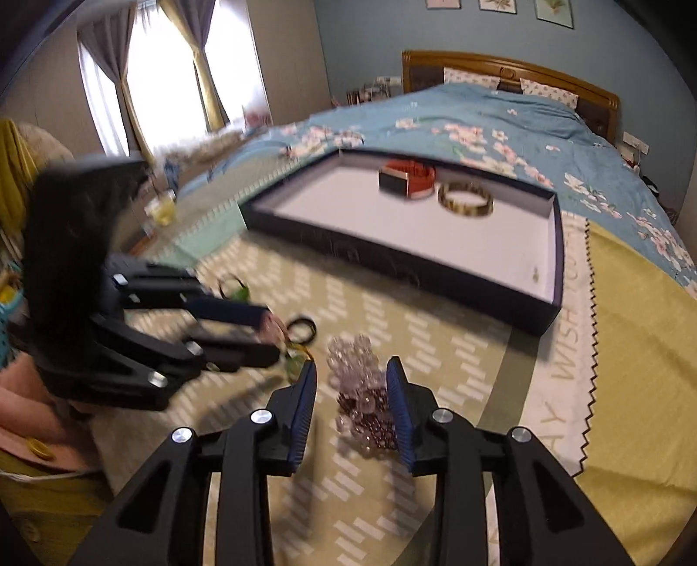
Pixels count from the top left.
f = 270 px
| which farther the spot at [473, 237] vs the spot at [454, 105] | The spot at [454, 105]. |
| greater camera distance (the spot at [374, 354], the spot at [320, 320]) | The spot at [320, 320]. |
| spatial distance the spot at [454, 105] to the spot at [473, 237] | 1222 mm. |
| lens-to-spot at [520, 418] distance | 116 mm. |
